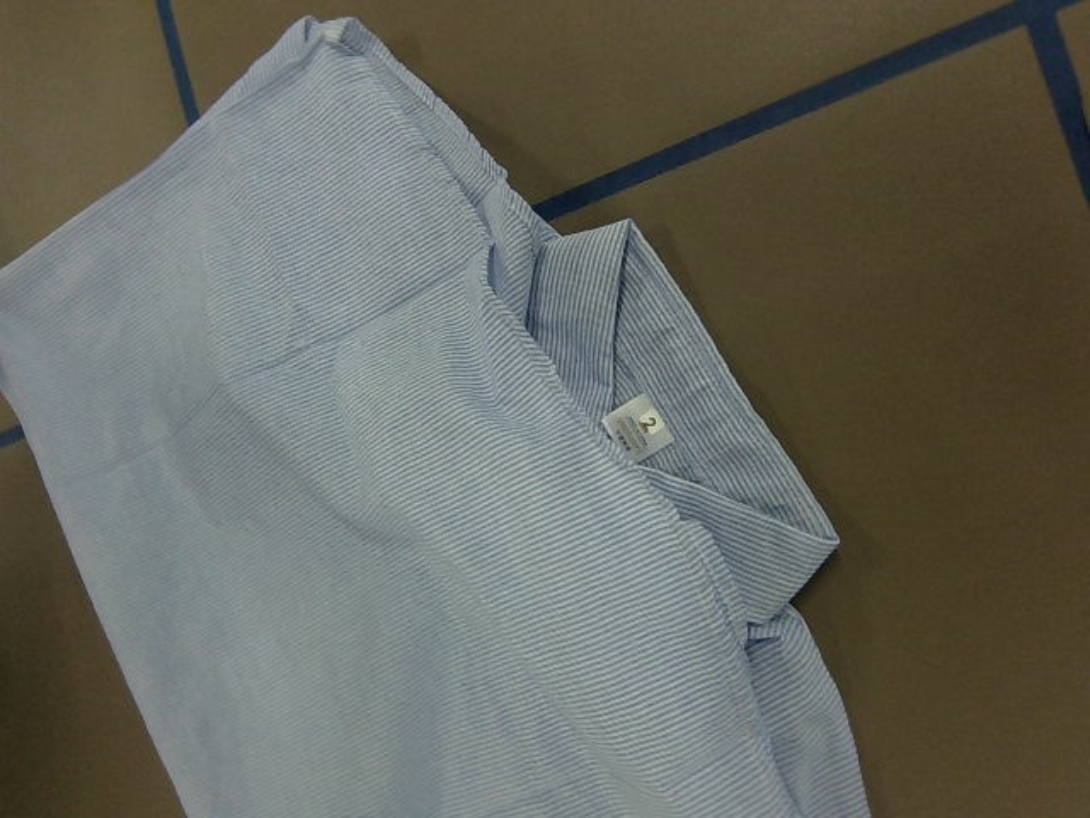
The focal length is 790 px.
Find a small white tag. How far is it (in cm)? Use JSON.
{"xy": [634, 425], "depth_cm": 33.7}
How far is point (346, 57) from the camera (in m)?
0.389
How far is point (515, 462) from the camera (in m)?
0.322
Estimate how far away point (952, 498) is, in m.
0.312
